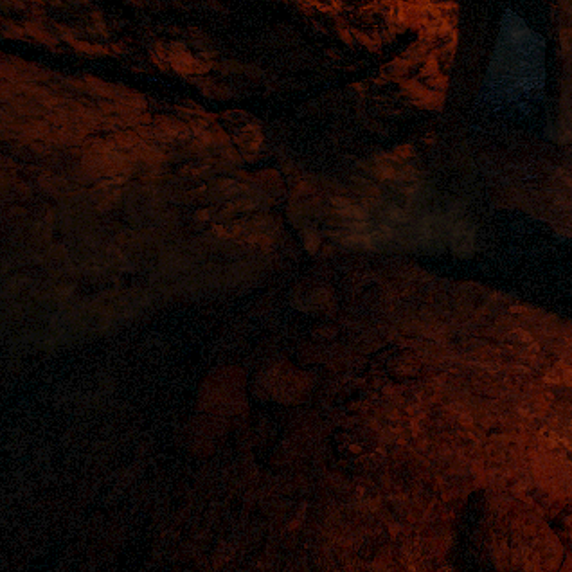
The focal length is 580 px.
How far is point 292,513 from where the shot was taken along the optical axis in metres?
2.34

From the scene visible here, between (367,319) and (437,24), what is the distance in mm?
1579

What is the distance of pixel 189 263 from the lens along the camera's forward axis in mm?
3251

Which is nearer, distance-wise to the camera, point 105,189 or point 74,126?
point 74,126

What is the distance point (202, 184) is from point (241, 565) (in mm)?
1675

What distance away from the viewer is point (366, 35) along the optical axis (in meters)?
2.22

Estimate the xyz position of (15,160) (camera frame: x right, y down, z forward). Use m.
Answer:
(-1.24, -0.60, 2.72)

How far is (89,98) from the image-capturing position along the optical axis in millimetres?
2605

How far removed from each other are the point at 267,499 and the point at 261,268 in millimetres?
1371

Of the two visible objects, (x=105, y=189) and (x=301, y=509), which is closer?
(x=301, y=509)

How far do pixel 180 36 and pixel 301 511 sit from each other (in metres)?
1.95

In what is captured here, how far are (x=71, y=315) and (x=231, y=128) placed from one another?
50.7 inches

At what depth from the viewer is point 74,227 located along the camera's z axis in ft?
9.75

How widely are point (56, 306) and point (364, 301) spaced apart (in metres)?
1.61

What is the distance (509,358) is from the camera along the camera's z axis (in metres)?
2.75

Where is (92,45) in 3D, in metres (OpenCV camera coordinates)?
(-0.83, -1.04, 2.40)

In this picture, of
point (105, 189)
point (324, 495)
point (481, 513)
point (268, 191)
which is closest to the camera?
point (481, 513)

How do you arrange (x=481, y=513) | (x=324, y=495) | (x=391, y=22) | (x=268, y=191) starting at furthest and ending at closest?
1. (x=268, y=191)
2. (x=324, y=495)
3. (x=391, y=22)
4. (x=481, y=513)

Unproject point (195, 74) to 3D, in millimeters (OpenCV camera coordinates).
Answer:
(-410, -966, 2526)

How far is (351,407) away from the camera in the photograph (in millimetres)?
2603

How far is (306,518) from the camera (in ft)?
7.57

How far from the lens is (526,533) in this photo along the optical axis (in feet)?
6.27

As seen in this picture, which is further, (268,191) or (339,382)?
(268,191)
